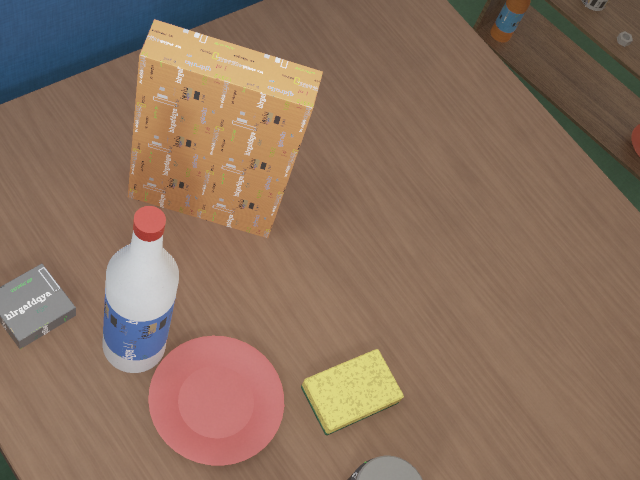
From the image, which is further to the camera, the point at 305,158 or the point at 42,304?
the point at 305,158

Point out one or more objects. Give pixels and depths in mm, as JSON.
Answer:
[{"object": "bottle", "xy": [139, 296], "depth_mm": 969}, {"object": "box", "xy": [33, 306], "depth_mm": 1122}]

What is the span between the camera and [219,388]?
1.145 metres

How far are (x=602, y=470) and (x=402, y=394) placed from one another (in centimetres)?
28.0

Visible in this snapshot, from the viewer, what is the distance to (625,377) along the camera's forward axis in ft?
4.207

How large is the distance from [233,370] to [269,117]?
1.050ft

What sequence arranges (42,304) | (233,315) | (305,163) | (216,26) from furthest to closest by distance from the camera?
(216,26), (305,163), (233,315), (42,304)

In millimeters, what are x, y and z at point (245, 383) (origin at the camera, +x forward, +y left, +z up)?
(1155, 91, -175)

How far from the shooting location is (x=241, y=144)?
43.41 inches

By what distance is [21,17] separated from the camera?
1226mm

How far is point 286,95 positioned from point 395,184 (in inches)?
14.68

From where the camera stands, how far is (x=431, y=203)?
1.355 meters

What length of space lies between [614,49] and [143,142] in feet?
5.205

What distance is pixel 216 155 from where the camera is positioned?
3.711 ft

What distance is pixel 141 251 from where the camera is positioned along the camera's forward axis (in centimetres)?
92.3

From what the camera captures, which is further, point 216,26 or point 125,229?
point 216,26

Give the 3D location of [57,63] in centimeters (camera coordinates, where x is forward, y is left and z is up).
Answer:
(134.8, 37.5, 25.2)

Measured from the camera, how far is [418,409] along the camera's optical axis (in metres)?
1.193
